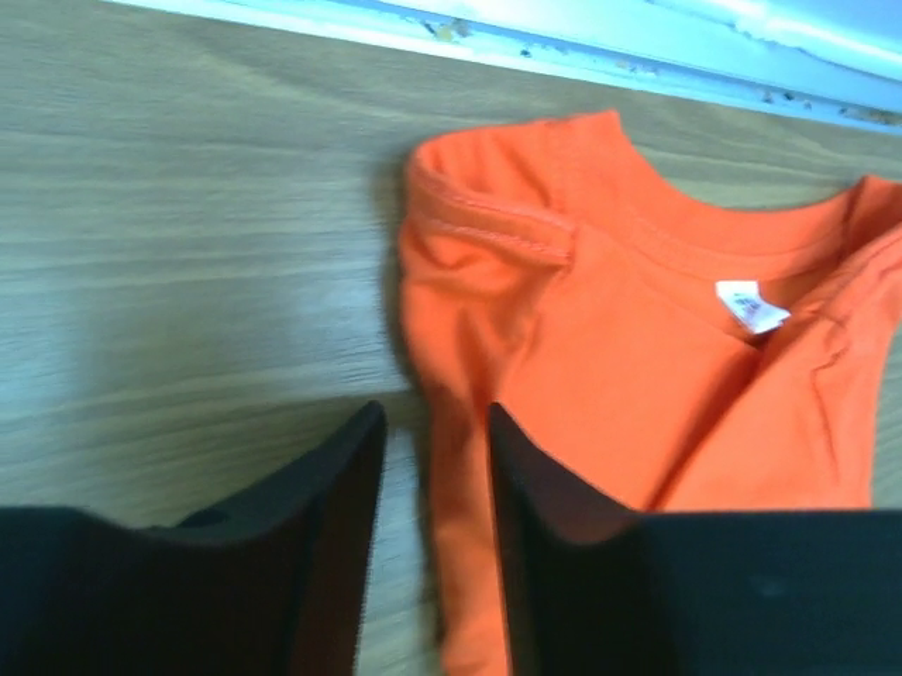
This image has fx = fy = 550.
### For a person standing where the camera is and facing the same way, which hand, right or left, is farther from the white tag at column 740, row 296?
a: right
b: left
b

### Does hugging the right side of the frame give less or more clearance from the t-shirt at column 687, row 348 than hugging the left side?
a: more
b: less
b

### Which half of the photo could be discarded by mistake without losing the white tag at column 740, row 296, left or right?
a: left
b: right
a

